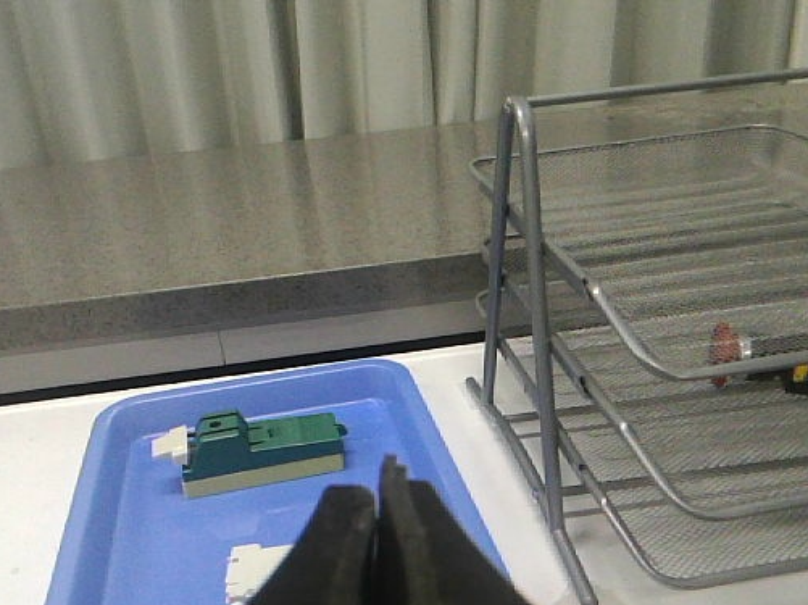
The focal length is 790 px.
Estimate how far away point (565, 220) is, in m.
0.607
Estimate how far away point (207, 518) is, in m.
0.549
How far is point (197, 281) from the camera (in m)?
0.698
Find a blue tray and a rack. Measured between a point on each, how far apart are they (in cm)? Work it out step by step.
Blue tray: pixel (136, 592), depth: about 49.0 cm
Rack: pixel (720, 254), depth: about 54.3 cm
Offset in the image plane: about 43.7 cm
Depth offset = 54.3 - 49.0 = 5.3 cm
Total distance = sqrt(offset in the image plane^2 + depth offset^2) = sqrt(43.7^2 + 5.3^2) = 44.0 cm
